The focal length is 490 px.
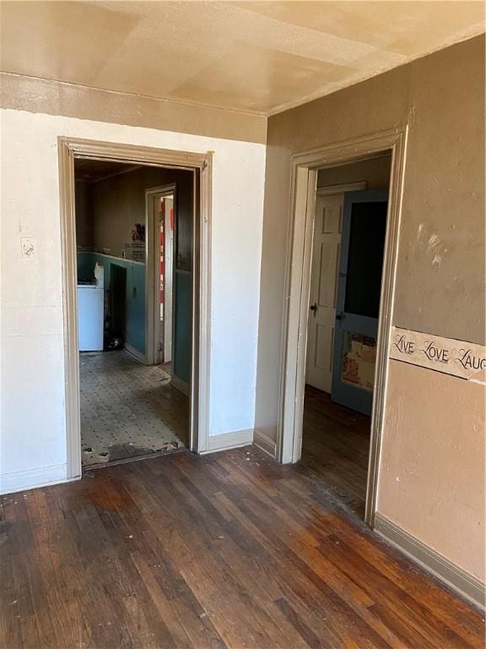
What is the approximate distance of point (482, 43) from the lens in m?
1.96

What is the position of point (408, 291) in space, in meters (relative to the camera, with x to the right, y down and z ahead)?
(0.80, -0.16, 2.37)

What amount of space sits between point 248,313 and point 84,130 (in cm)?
161

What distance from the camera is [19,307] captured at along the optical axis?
283 cm

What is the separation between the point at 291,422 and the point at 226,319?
861 mm

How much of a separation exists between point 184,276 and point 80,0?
3.15 meters

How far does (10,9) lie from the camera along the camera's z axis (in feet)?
6.16

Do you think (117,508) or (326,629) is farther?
(117,508)

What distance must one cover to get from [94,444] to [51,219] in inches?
68.0

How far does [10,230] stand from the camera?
274 centimetres

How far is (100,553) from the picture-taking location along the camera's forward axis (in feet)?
8.00

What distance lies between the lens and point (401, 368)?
244 cm

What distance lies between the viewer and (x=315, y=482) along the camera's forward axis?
127 inches

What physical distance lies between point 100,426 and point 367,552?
94.0 inches

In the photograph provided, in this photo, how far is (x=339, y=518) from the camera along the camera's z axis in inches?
110

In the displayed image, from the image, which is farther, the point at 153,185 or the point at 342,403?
the point at 153,185

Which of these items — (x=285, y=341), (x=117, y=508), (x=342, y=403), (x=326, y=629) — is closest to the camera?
(x=326, y=629)

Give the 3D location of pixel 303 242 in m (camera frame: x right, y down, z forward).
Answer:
(0.40, -0.54, 3.22)

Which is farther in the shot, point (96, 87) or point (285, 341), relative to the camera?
point (285, 341)

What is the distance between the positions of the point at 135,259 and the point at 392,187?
14.1 ft

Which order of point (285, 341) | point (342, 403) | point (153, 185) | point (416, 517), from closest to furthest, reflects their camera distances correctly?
1. point (416, 517)
2. point (285, 341)
3. point (342, 403)
4. point (153, 185)

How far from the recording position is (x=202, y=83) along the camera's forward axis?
2705 mm

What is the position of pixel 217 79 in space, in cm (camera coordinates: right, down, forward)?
(-14, -132, 263)
